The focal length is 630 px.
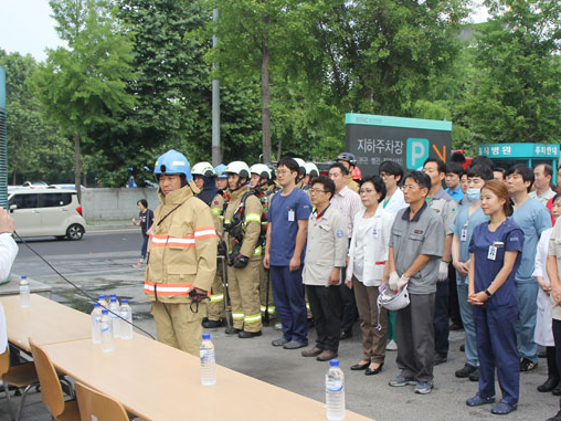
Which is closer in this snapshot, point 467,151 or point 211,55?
point 211,55

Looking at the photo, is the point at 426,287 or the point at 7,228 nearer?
the point at 7,228

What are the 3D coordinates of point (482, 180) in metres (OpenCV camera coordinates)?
(2.09, -0.31, 6.45)

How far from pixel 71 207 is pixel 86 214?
923cm

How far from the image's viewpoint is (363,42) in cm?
2043

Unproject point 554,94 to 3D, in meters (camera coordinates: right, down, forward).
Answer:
(11.23, -4.75, 25.38)

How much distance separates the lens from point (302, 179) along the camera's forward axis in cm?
928

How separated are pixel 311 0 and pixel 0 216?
13817mm

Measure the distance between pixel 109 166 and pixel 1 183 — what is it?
79.5ft

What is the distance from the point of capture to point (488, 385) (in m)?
5.44

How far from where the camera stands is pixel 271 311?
9.46 m

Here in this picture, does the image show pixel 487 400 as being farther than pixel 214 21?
No

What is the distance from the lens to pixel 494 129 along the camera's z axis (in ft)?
87.5

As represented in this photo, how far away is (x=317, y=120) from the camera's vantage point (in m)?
21.7

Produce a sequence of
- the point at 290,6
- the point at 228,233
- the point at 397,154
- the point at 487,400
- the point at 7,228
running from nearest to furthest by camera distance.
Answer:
the point at 7,228 < the point at 487,400 < the point at 228,233 < the point at 397,154 < the point at 290,6

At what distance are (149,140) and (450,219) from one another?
26.7 meters

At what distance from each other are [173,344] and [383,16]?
16.3 m

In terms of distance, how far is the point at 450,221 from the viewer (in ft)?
24.0

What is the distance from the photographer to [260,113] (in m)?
35.0

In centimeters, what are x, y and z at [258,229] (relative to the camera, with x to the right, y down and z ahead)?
(-28, 26, 853)

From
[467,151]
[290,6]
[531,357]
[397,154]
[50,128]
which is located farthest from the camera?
[50,128]

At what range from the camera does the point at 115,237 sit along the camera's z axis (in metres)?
25.6

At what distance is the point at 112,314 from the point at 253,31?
11.9 m
